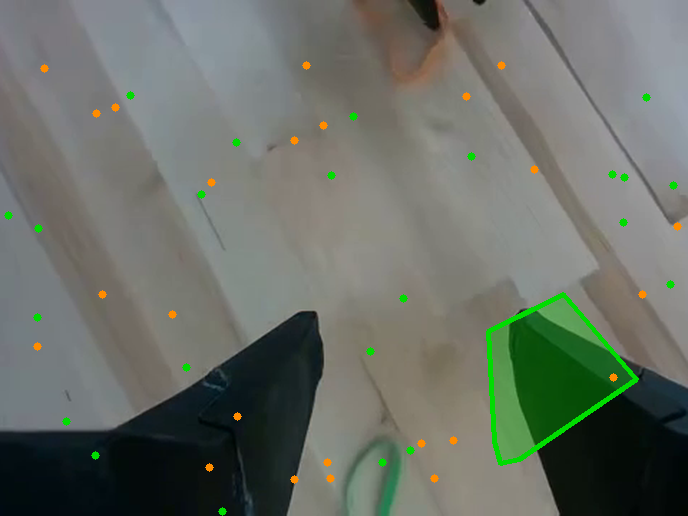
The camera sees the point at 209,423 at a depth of 6 centimeters.
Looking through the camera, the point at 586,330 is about 23 centimeters away.
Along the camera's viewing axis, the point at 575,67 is 24 centimeters out.
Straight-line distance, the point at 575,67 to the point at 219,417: 26 centimeters.
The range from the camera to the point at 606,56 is 24 centimeters.
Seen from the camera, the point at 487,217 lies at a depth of 24 centimeters.
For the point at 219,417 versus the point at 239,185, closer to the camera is the point at 219,417.
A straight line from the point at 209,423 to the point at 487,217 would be 21 centimeters long.
